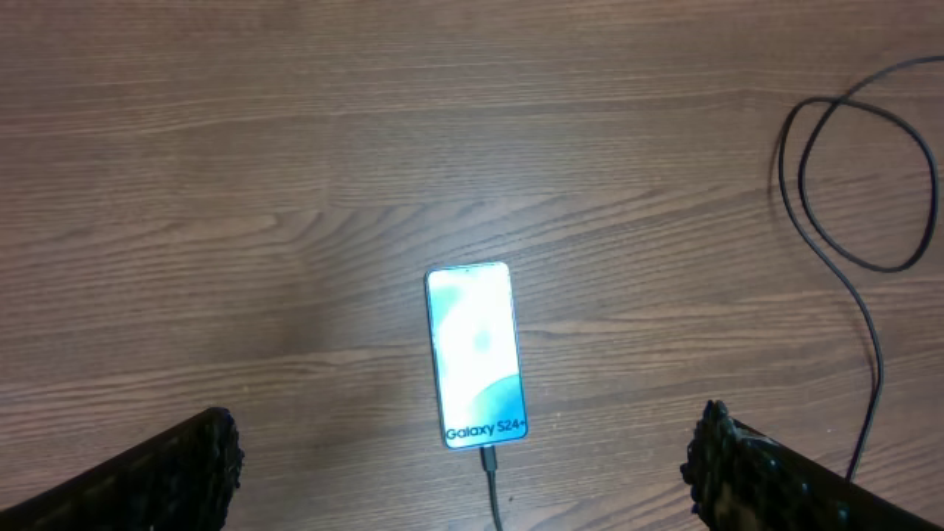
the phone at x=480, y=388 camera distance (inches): 17
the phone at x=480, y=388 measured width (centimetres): 8
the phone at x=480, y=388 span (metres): 0.16
